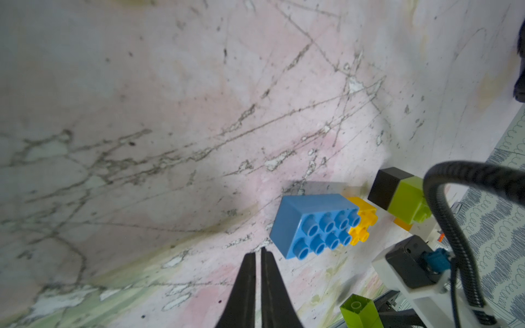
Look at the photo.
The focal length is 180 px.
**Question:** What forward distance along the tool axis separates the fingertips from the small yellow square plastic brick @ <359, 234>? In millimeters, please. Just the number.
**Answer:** 47

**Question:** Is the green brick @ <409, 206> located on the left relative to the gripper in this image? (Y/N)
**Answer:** N

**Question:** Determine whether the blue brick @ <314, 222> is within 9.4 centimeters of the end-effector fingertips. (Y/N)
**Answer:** Y

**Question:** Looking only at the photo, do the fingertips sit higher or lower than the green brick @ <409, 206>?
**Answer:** lower

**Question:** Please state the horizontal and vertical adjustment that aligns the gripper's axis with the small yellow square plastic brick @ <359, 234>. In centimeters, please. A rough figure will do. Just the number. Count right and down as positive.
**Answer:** (8, 3)

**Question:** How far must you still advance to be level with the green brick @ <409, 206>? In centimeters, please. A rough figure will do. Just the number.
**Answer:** 6

